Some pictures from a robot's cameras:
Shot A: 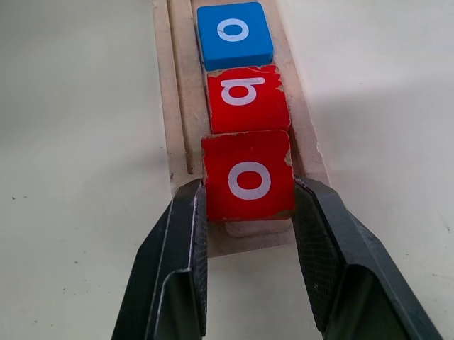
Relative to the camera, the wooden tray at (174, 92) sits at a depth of 12.6 centimetres.
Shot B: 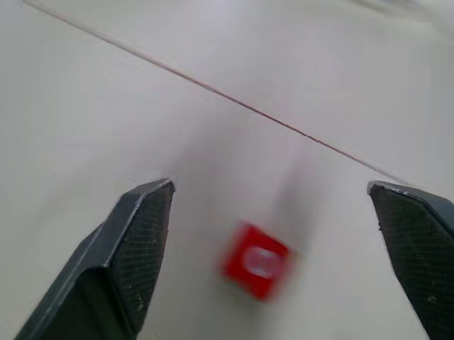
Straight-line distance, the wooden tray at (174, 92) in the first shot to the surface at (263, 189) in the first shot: 6.3 centimetres.
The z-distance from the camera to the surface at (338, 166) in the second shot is 19.7 centimetres.
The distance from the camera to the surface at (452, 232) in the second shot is 6.2 centimetres.
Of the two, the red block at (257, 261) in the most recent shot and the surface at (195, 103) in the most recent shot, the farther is the surface at (195, 103) in the most recent shot.
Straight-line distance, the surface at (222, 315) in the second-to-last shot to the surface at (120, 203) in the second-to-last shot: 5.8 centimetres.
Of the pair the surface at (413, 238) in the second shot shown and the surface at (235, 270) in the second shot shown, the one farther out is the surface at (235, 270) in the second shot shown.
